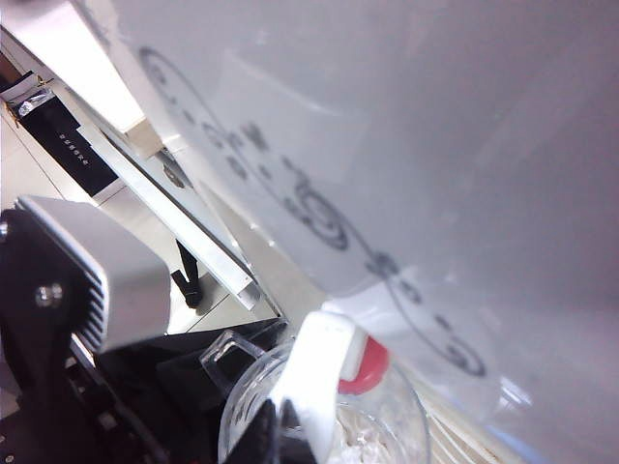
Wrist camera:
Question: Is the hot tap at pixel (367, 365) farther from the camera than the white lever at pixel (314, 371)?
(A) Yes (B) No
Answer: (A) Yes

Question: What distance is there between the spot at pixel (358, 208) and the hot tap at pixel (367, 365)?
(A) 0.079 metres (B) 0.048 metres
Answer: (A) 0.079 metres

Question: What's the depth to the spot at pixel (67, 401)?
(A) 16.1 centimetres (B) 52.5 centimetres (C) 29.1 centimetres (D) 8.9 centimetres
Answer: (A) 16.1 centimetres

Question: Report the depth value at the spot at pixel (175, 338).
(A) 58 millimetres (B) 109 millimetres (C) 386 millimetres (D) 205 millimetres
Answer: (D) 205 millimetres

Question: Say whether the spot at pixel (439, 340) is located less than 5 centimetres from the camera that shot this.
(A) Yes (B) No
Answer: (B) No

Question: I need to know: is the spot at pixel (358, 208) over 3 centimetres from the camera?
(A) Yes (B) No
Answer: (A) Yes

